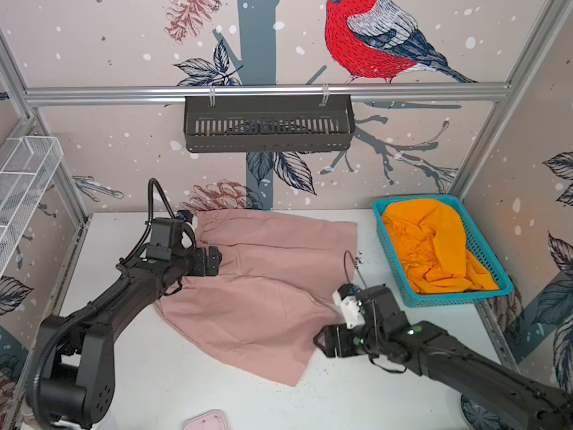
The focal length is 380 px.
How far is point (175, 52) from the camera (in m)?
0.90
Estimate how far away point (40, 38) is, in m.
0.85
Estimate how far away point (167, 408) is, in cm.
87.1
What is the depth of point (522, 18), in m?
0.84
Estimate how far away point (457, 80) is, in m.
0.94
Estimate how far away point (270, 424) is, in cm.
82.3
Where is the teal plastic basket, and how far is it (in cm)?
(438, 252), 101.6 cm
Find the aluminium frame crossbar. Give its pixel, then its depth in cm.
(493, 94), 93.2 cm
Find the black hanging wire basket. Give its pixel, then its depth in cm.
(213, 123), 95.2 cm
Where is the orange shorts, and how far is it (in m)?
(429, 235), 1.054 m
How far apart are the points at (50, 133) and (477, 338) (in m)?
1.24
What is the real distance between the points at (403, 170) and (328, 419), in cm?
74.5
